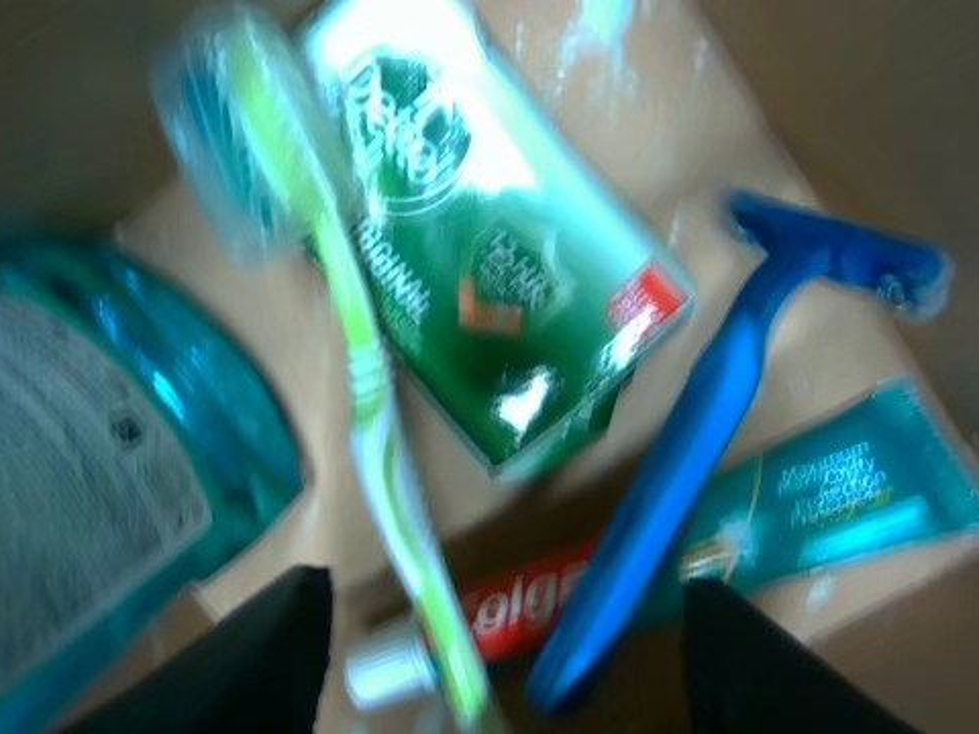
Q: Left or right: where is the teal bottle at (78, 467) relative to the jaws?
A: left
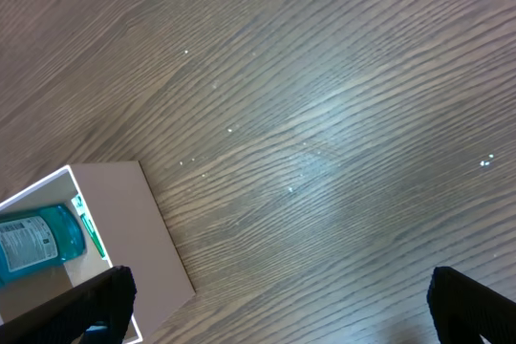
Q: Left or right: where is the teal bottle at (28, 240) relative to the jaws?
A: left
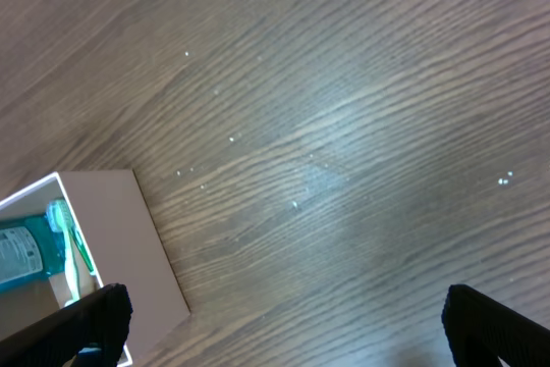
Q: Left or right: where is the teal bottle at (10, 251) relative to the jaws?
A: left
